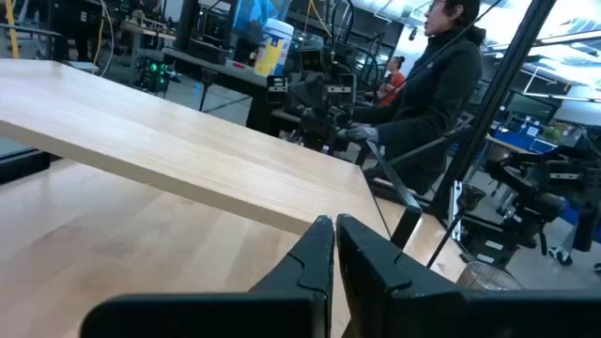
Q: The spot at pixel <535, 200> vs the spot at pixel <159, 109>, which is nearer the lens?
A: the spot at pixel <159, 109>
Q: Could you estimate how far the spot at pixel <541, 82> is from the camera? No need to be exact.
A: 339 cm
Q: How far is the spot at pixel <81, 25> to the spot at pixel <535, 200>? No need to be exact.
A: 392 cm
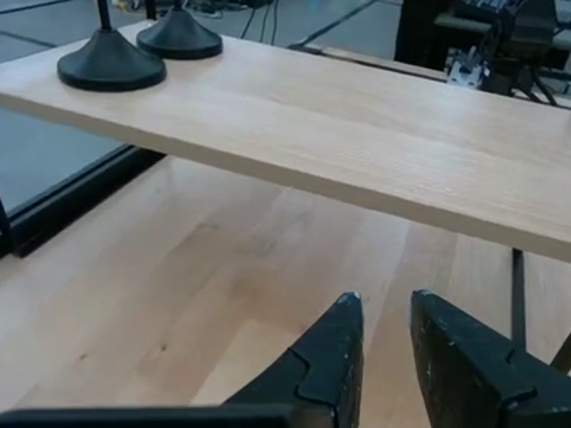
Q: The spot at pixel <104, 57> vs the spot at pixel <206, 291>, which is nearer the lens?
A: the spot at pixel <104, 57>
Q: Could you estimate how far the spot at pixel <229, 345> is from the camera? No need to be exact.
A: 33 cm
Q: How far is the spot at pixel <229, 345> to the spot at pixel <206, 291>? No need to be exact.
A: 6 cm
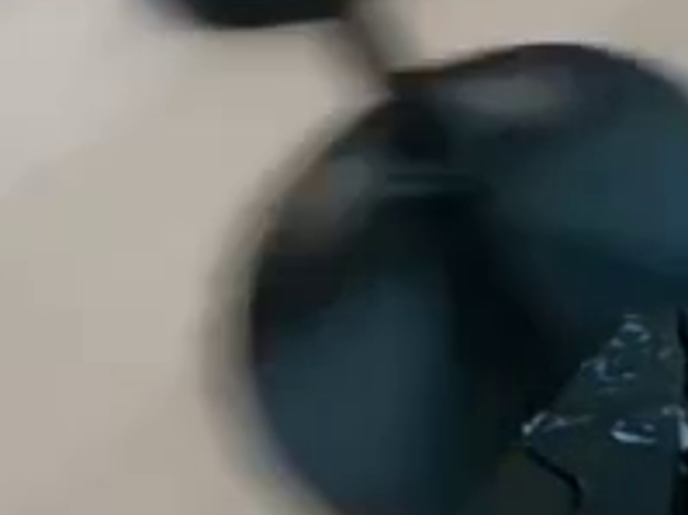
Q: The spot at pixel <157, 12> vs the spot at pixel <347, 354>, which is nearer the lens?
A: the spot at pixel <347, 354>
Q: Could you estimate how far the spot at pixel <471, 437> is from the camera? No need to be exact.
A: 12 cm
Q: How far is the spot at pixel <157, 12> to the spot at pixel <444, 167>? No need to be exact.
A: 9 cm
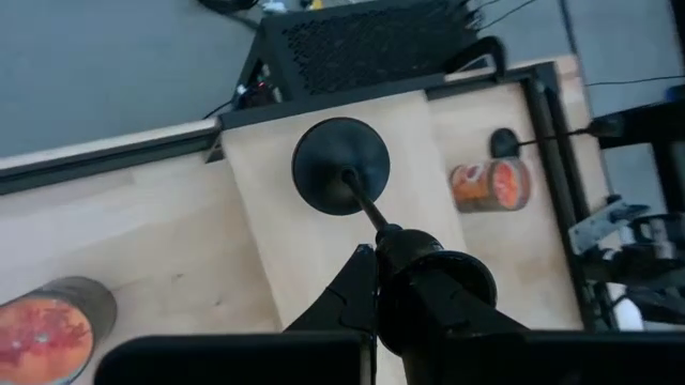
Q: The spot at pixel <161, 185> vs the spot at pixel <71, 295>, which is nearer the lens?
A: the spot at pixel <71, 295>
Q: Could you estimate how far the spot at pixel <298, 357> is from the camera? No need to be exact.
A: 4 cm
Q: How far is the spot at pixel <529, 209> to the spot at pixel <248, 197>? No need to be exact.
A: 53 cm
